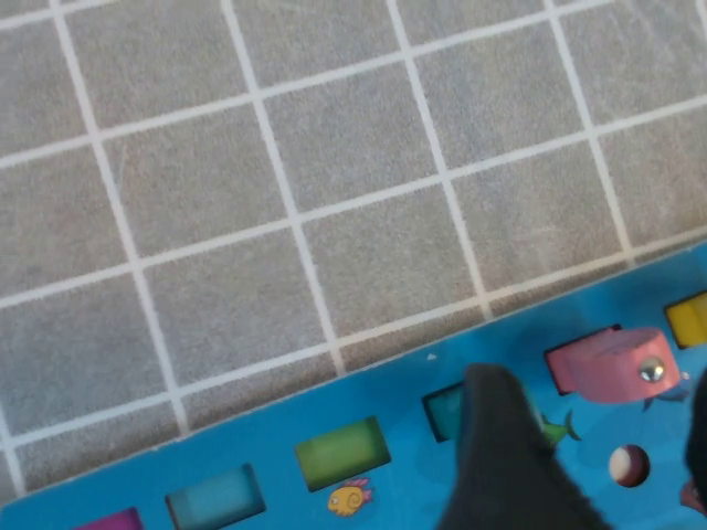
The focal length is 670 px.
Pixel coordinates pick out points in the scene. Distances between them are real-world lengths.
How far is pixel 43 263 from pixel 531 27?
0.187 m

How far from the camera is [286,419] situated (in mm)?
211

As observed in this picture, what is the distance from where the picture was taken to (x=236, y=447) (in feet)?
0.685

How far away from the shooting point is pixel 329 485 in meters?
0.210

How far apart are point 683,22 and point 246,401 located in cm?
20.4

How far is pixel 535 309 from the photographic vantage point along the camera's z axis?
217 mm

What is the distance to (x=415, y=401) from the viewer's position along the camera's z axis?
0.213 metres

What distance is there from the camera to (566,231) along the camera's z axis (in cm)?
23.3

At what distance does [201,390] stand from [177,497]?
0.033m

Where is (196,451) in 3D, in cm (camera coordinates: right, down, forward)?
(-4.9, 5.5, 20.8)

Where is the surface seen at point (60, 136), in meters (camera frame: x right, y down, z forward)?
(-0.099, -0.046, 0.228)

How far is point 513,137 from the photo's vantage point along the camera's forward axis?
235 millimetres

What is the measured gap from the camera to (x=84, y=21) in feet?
0.765

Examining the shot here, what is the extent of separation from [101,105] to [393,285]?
117mm

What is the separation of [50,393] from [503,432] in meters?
0.177

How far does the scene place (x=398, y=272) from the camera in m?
0.226

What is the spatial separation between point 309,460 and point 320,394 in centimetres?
2.1

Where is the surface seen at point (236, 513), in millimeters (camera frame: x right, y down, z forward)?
(-36, 74, 207)

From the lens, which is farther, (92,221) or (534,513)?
(92,221)

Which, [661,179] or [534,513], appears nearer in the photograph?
[534,513]
